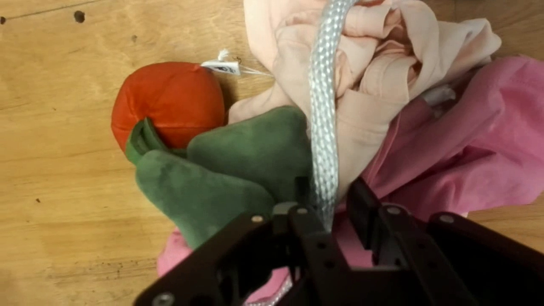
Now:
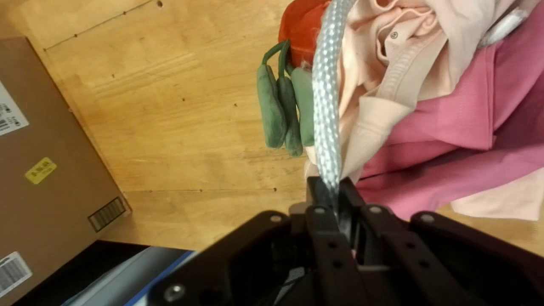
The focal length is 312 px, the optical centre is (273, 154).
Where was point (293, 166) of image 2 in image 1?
[124, 289]
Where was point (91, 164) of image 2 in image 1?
out of view
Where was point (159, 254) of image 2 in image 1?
out of view
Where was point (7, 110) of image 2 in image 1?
out of view
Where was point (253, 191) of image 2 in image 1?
out of view
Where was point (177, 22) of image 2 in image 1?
out of view
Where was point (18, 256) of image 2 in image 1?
out of view
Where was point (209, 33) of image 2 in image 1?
[0, 98]
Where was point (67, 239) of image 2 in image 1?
out of view
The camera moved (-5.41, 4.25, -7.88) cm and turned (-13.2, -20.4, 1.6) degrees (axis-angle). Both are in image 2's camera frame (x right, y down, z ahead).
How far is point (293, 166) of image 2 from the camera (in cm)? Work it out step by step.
Same point in image 1: (124, 289)
Lens distortion: small
With the camera's turn undone = (124, 289) rotated by (13.2, 20.4, -1.6) degrees = (253, 204)
Parallax in x = 253 − 293 = -40 px
Pixels from centre = 253 − 273 = -20 px
Depth = (focal length × move right − pixels from centre × move ahead) ÷ parallax = (312 × (-5.41) − (-20) × (-7.88)) ÷ (-40) = (-1687.92 − 157.6) ÷ (-40) = -1845.52 ÷ (-40) = 46.1 cm
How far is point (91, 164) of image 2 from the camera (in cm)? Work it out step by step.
Same point in image 1: out of view, so can't triangulate
Depth ≈ 63.0 cm
